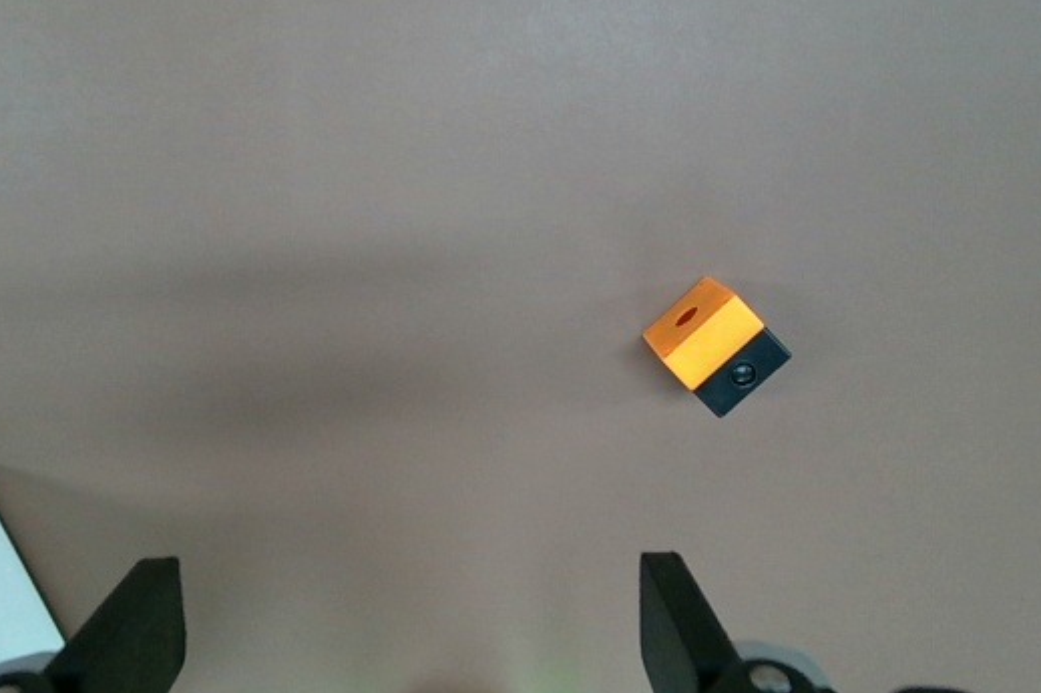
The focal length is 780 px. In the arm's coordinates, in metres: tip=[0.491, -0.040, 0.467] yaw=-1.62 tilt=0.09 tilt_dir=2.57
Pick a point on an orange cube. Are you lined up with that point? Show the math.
Orange cube: at (714, 342)
Going straight down, the gripper lands at: (468, 245)
Offset right in the picture ~ 0.179 m
Offset up in the picture ~ -0.062 m
Picture right, in the arm's axes = (cos(yaw), sin(yaw)) = (cos(-1.62), sin(-1.62)) = (-0.049, -0.999)
Picture up, in the arm's axes = (-sin(yaw), cos(yaw)) = (0.999, -0.049)
Move = offset right * picture right + offset up * picture up = 0.179 * (-0.049, -0.999) + (-0.062) * (0.999, -0.049) = (-0.071, -0.176) m
New position = tip + move = (0.491, -0.040) + (-0.071, -0.176) = (0.420, -0.216) m
Distance to move = sqrt((-0.071)**2 + (-0.176)**2) = 0.190 m
Lined up (within 0.02 m)? 0.190 >= 0.02, so no
